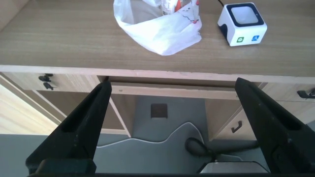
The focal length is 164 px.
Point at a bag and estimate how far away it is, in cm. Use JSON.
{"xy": [162, 34], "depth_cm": 38.4}
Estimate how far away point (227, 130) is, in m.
0.786
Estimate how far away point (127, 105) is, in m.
0.860
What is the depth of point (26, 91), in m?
0.588
